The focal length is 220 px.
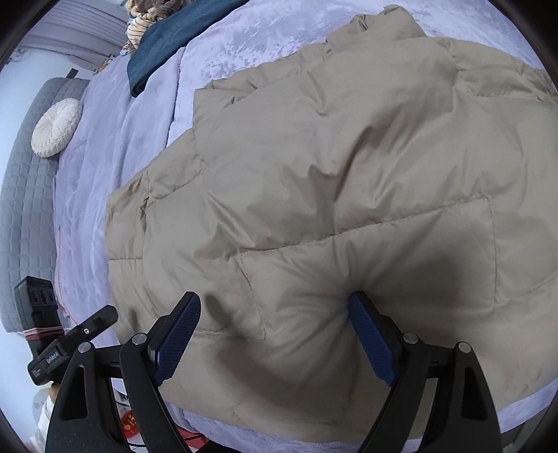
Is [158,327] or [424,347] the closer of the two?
[424,347]

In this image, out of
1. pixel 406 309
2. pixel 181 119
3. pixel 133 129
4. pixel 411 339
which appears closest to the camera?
pixel 411 339

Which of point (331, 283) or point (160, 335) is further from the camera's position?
point (331, 283)

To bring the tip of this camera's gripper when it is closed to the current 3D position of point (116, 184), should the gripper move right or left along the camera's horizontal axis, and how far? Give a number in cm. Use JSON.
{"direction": "left", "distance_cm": 29.0}

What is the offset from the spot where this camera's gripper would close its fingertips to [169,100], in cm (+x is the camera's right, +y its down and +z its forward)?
(-18.3, -27.6, 15.8)

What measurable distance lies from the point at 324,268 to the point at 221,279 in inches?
2.80

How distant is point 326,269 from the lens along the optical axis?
119 millimetres

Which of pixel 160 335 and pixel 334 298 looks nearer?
pixel 160 335

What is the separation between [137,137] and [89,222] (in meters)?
0.272

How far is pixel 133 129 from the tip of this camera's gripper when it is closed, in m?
0.427

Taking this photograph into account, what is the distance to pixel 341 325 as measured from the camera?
121 mm

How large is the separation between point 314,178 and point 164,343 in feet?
0.363

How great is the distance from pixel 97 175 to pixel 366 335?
61.6cm

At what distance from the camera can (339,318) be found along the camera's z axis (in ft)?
0.397

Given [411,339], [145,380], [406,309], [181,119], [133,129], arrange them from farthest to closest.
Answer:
[133,129]
[181,119]
[406,309]
[411,339]
[145,380]

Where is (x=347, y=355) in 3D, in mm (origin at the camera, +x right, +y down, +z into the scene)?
(48, 76, 117)

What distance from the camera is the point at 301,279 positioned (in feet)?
0.403

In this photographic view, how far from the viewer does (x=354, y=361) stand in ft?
0.378

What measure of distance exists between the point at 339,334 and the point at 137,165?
0.373m

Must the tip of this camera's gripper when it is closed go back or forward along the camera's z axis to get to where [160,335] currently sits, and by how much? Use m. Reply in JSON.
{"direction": "back", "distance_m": 0.052}

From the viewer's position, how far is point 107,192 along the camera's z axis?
34.8cm

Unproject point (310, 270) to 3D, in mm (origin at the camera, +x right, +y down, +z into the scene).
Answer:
(21, 19, 121)

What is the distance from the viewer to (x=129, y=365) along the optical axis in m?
0.053

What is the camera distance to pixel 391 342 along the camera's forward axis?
0.069 m

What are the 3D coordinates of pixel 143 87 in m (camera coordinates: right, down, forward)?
(-0.324, -0.376, 0.364)

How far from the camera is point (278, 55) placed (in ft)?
0.618
